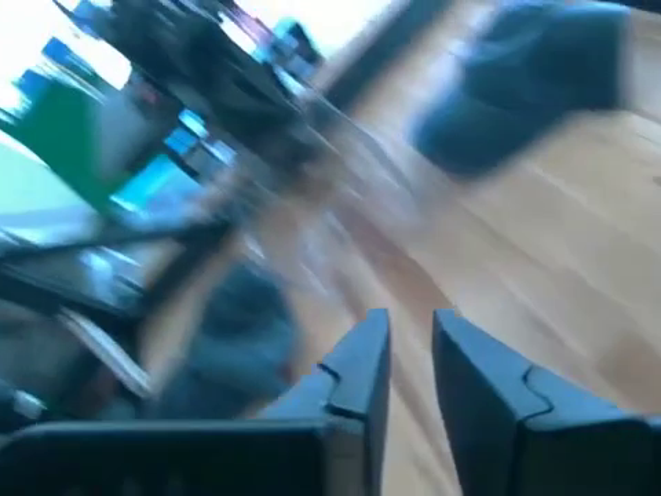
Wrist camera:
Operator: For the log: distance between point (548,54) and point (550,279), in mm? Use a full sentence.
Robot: Measured in 3D, the distance from point (548,54) to point (550,279) is 195mm.
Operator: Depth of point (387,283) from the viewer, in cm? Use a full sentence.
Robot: Relative to the camera, point (387,283) sits at a depth of 45.2cm.
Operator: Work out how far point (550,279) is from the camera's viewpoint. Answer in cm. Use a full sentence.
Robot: From the lens, point (550,279) is about 34.3cm away.
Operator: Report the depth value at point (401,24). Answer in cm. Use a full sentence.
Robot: The distance from the camera to point (401,24) is 63.8cm.
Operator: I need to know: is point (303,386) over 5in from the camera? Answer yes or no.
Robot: No
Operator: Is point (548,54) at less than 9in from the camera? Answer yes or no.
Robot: No
